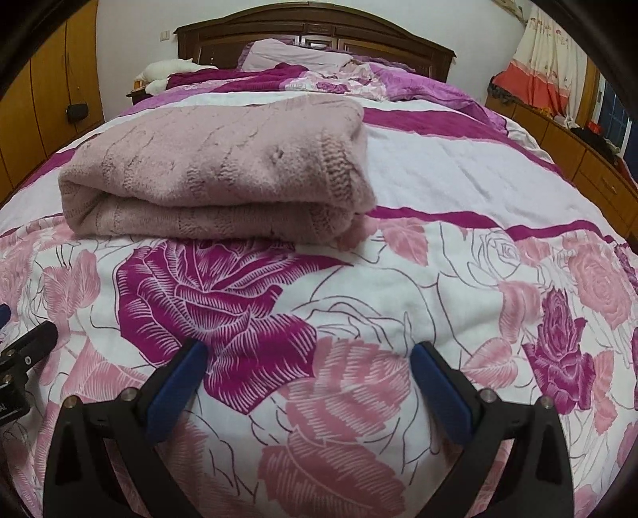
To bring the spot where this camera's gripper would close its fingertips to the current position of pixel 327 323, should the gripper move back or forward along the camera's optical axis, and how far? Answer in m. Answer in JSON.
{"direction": "back", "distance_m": 0.031}

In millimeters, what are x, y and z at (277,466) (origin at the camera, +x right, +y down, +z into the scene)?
(-11, 69, 66)

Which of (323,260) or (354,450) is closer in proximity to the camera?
(354,450)

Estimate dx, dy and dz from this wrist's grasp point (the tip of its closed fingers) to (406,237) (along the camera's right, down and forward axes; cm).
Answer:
(5.7, -5.7, 0.7)

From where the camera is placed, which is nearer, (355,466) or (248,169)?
(355,466)

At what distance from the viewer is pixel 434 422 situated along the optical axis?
0.075 metres

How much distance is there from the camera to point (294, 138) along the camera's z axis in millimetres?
100

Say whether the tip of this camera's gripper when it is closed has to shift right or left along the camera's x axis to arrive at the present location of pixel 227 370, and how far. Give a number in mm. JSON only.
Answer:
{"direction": "left", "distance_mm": 34}

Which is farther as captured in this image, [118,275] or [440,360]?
[118,275]

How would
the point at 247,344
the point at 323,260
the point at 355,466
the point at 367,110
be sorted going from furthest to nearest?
the point at 367,110
the point at 323,260
the point at 247,344
the point at 355,466

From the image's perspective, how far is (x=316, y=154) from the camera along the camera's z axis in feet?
0.299

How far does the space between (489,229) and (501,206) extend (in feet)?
0.230

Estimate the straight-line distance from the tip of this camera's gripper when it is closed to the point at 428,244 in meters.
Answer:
0.088

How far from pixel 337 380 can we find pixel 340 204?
0.231 feet

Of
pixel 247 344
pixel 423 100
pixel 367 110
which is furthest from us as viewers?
pixel 423 100

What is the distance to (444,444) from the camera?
6.9 centimetres

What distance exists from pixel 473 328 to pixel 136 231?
0.641ft

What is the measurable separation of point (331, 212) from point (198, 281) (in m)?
0.073

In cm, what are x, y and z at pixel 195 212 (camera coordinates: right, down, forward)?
(-6.1, -3.2, 12.0)

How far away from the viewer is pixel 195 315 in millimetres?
102

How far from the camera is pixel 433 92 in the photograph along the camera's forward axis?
447mm

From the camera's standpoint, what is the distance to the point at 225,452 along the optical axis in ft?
0.224

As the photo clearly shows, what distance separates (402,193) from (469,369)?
0.454ft

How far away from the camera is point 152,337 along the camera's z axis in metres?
0.092

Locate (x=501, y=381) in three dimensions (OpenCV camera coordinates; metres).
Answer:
(0.091, 0.051, 0.080)

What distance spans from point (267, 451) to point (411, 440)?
54 millimetres

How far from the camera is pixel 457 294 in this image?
0.354ft
